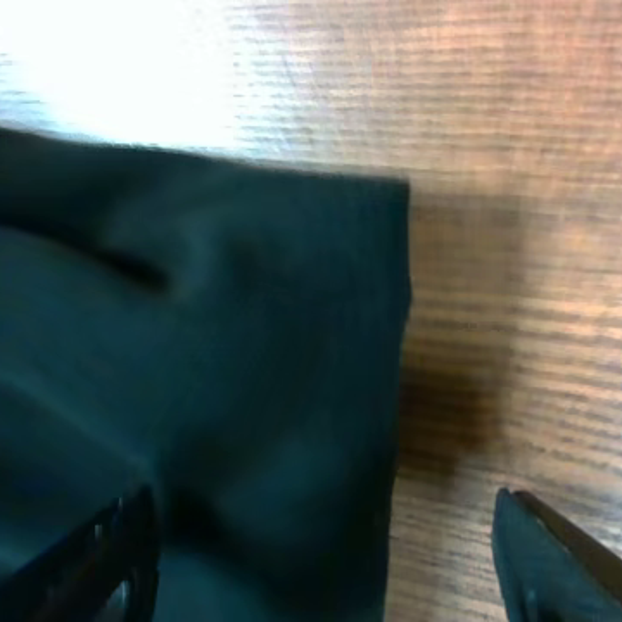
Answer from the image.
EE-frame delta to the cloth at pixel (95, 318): 4.9 centimetres to the left, then 2.2 centimetres up, then 3.1 centimetres forward
